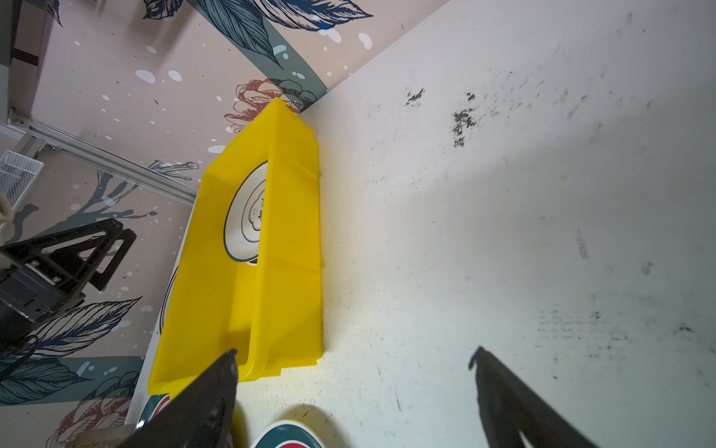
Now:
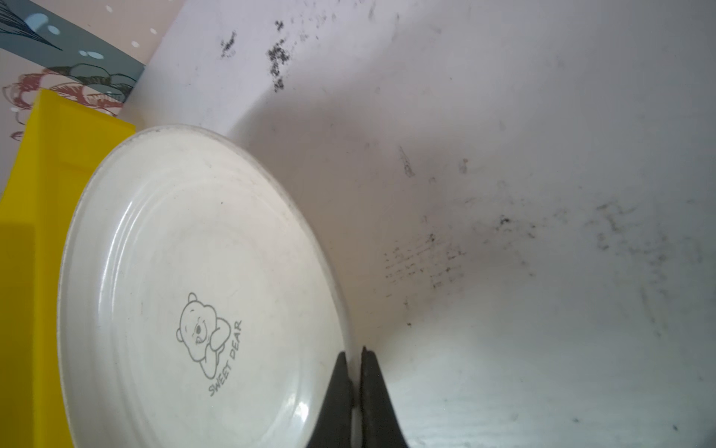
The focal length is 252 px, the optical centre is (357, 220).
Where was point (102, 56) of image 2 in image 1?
[304, 77]
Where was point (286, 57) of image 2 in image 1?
[472, 123]
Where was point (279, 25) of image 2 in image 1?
[470, 96]
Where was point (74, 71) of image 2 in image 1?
[282, 83]
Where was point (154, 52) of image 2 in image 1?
[340, 82]
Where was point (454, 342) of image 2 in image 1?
[603, 410]
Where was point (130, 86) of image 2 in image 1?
[311, 101]
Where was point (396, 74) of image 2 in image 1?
[587, 171]
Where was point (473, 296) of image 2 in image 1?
[633, 379]
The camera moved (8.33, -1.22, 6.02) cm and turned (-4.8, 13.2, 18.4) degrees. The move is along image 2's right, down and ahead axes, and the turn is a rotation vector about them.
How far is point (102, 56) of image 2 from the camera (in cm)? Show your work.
Match in image 1: (304, 77)
Lens distortion: small, but non-square pixels can throw off triangulation
Depth by eye ≈ 37.3 cm
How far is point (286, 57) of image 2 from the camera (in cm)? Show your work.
Match in image 1: (472, 123)
Lens distortion: small, but non-square pixels can throw off triangulation
Depth by eye ≈ 22.1 cm
